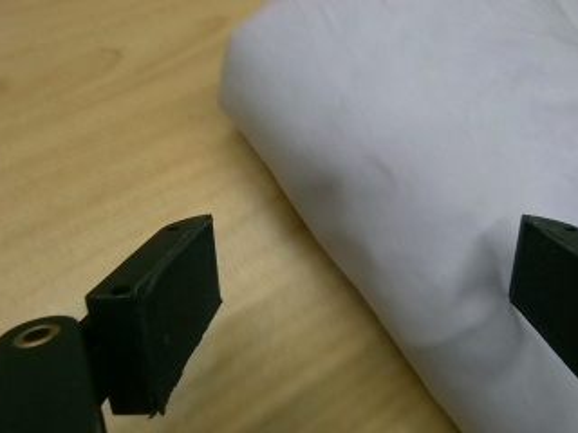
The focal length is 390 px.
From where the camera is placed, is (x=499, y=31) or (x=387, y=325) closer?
(x=387, y=325)

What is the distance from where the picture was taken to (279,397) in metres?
0.110

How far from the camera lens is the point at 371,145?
0.390 feet

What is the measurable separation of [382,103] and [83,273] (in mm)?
107

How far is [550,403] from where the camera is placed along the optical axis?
84 millimetres

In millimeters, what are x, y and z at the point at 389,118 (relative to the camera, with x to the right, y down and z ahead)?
(32, -31, 123)

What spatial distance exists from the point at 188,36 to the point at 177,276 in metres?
0.137

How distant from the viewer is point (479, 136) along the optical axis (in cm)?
12.8

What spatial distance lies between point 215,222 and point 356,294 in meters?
0.053

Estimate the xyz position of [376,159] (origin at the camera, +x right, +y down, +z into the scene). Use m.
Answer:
(0.027, -0.017, 0.118)

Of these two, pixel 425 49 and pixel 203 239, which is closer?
pixel 203 239

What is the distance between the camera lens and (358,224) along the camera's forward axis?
118 mm

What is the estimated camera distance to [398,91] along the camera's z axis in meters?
0.128

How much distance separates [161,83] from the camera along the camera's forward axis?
0.536 feet

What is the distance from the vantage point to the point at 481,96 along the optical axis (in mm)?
136

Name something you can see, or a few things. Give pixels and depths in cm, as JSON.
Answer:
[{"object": "cloth", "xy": [484, 154], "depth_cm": 12.2}]

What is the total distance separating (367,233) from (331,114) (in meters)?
0.039

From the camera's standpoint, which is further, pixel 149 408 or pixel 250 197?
pixel 250 197
